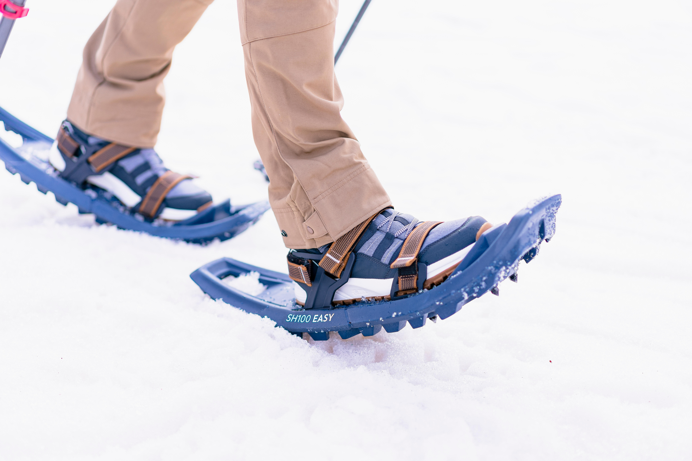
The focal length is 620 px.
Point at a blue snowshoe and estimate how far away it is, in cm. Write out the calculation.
Location: (387, 271)
Opposite edges: (204, 291), (550, 238)
Apparent size = sqrt((550 - 204)**2 + (291 - 238)**2) = 350 px
Actual size ~ 44.1 cm
Distance from the camera = focal length * actual size / apparent size = 620 * 44.1 / 350 = 78.1 cm
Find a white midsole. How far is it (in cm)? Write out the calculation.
Location: (383, 284)
Opposite edges: (297, 300), (472, 247)
Apparent size = sqrt((472 - 297)**2 + (300 - 247)**2) = 183 px
Actual size ~ 23.4 cm
Distance from the camera = focal length * actual size / apparent size = 620 * 23.4 / 183 = 79.3 cm
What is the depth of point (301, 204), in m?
0.79
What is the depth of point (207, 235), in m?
1.17
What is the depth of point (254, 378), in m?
0.74
